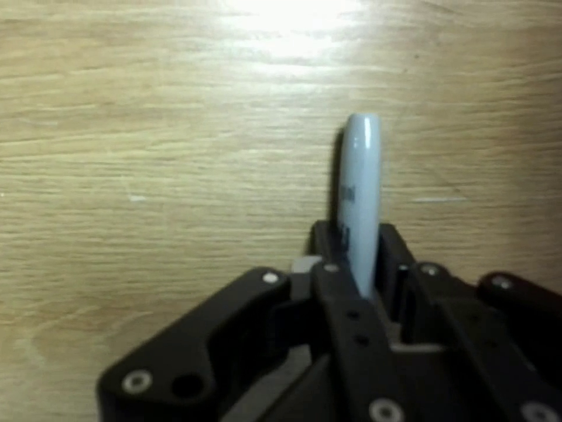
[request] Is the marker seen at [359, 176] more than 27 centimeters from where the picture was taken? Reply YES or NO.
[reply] NO
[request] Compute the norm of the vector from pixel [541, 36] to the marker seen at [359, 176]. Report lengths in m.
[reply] 0.099 meters
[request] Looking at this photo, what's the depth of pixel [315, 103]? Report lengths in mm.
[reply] 175 millimeters
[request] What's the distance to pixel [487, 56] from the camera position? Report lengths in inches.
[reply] 7.0 inches
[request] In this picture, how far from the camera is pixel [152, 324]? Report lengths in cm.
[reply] 18.6 centimeters
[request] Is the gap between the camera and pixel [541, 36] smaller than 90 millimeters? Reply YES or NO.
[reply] NO
